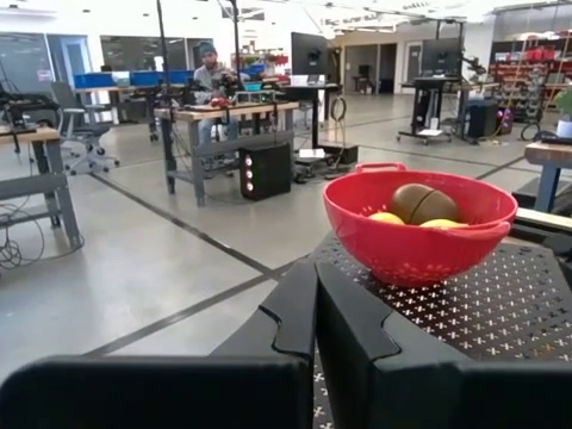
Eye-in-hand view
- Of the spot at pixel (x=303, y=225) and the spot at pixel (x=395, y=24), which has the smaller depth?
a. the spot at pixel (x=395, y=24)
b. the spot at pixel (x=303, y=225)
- b
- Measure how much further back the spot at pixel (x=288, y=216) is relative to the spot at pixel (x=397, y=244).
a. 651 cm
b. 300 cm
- b
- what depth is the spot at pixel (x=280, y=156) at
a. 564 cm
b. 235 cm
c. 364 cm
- c
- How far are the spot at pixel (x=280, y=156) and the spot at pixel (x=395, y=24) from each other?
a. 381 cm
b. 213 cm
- a
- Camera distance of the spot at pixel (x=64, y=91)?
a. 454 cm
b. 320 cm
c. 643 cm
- a
